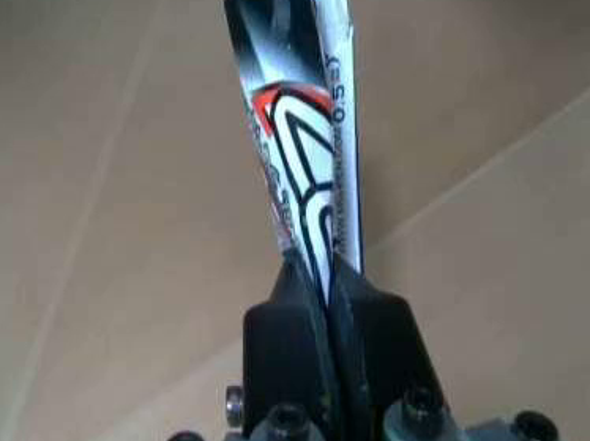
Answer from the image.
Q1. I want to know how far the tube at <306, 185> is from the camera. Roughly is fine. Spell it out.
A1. one hundred twenty-eight millimetres

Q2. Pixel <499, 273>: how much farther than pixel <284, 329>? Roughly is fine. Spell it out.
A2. one hundred fifty-two millimetres

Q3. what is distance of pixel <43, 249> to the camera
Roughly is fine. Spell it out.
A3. two hundred forty-three millimetres

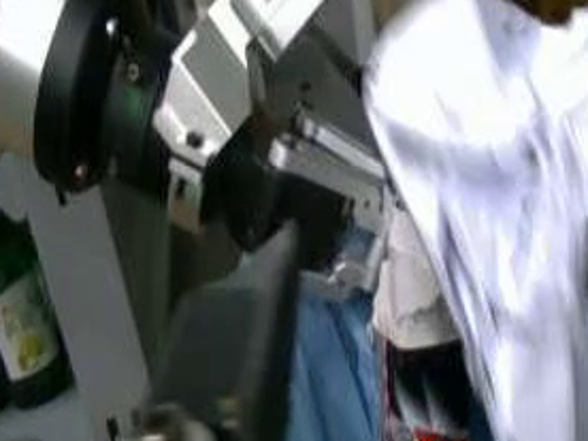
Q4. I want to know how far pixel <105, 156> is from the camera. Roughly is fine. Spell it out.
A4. two hundred seventy-eight millimetres

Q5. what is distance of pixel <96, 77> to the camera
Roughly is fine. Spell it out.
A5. two hundred sixty-five millimetres

